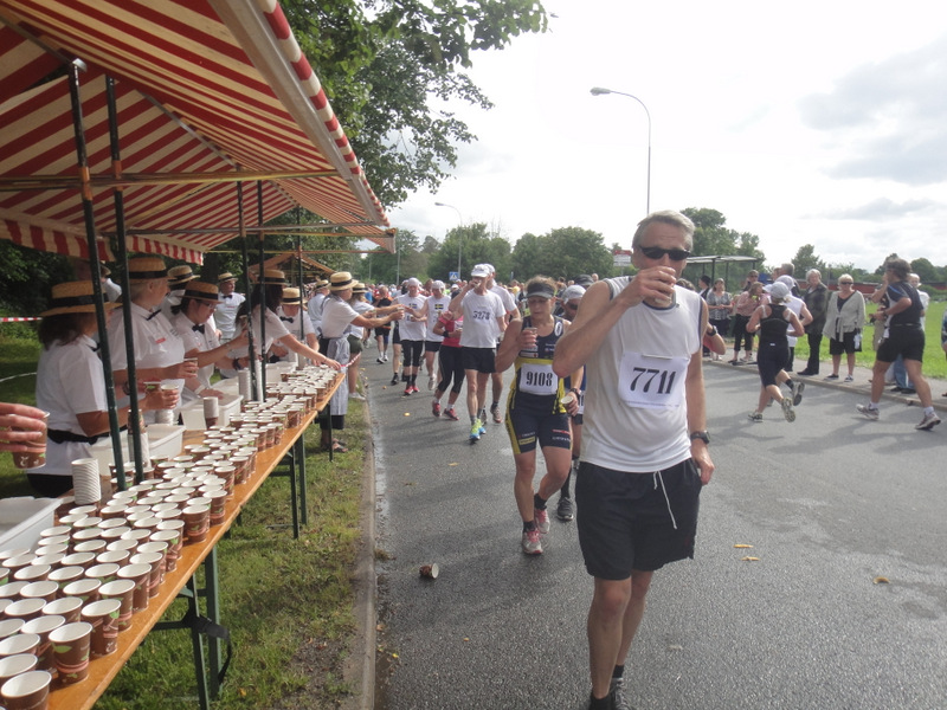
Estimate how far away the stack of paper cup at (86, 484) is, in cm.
252.9
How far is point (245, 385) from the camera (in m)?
4.99
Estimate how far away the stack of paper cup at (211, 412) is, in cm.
396.7
